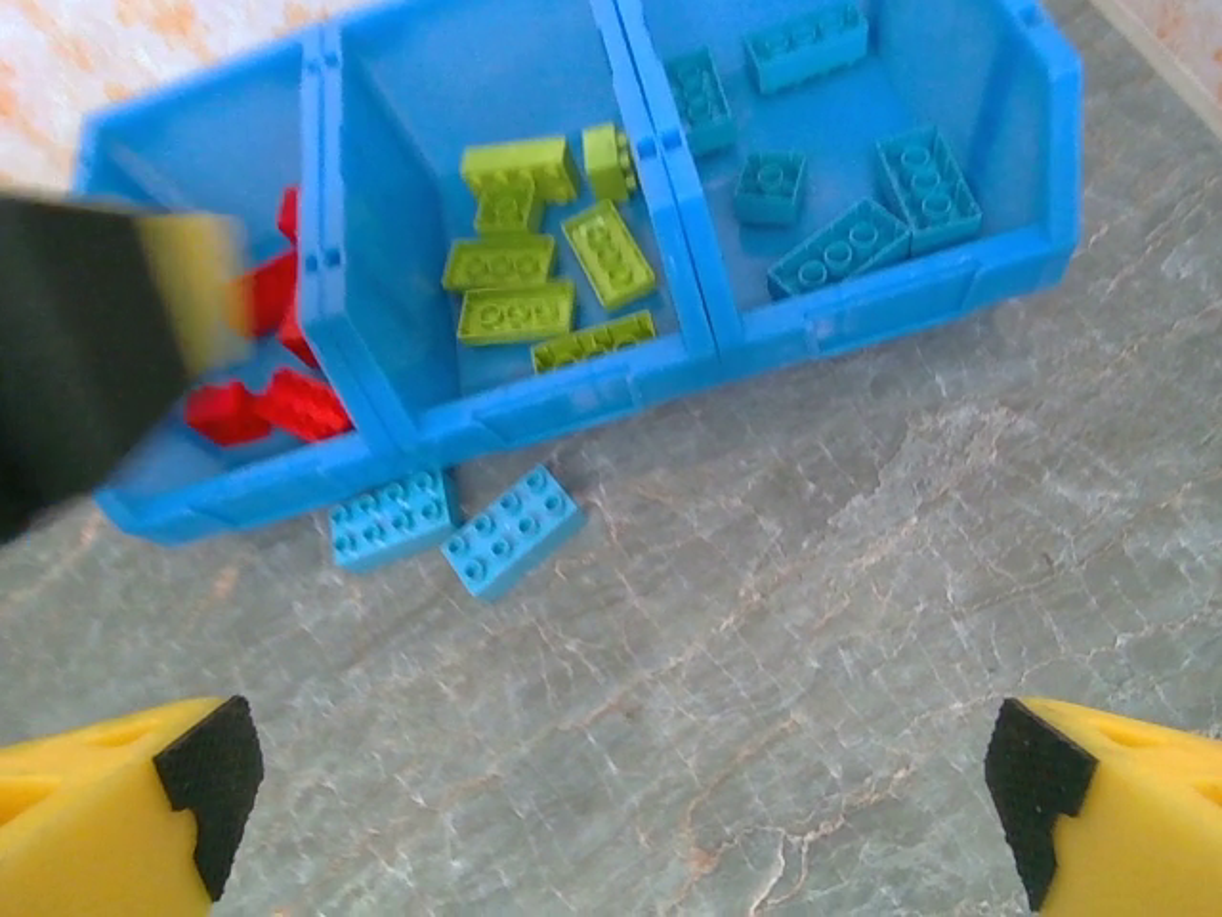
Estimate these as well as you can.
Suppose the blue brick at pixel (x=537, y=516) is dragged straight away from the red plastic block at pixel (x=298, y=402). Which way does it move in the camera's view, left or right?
Right
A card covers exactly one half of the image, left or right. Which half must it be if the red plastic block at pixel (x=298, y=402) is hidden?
Left
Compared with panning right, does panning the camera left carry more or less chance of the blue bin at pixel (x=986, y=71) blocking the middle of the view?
Less
